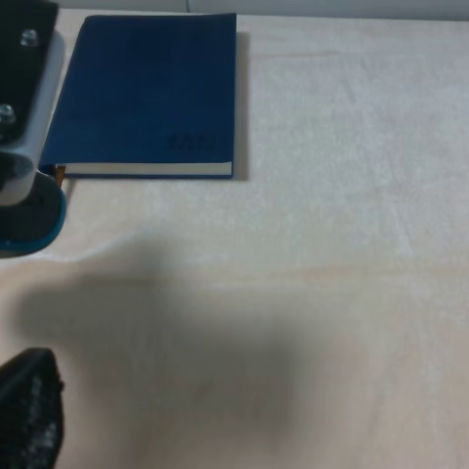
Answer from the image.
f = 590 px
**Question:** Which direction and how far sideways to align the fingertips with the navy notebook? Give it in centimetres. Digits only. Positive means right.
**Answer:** -11

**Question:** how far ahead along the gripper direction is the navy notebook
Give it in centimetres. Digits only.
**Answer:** 43

